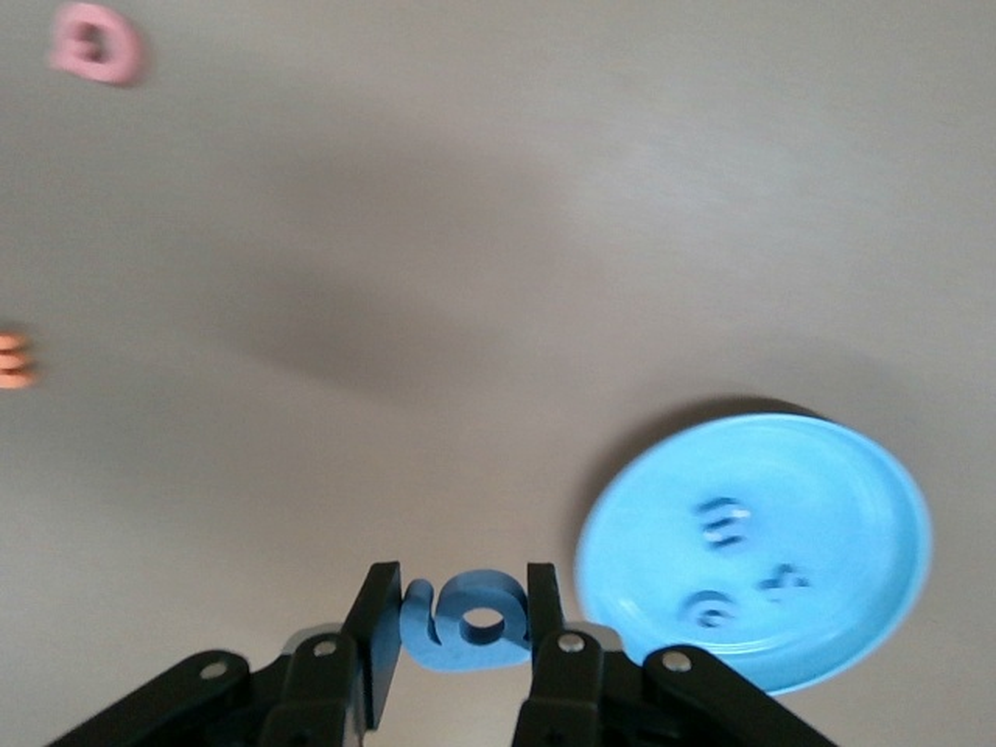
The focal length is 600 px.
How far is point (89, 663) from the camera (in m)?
0.422
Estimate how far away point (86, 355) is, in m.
0.344
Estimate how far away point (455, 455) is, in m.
0.358
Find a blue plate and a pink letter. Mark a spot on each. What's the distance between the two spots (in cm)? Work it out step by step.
Blue plate: pixel (763, 540), depth ≈ 36.5 cm
Pink letter: pixel (95, 45), depth ≈ 28.9 cm
Gap in the image plane ≈ 44.1 cm
Depth gap = 36.5 - 28.9 = 7.6 cm
Distance = √(gap in the image plane² + depth gap²) = √(44.1² + 7.6²) = 44.8 cm
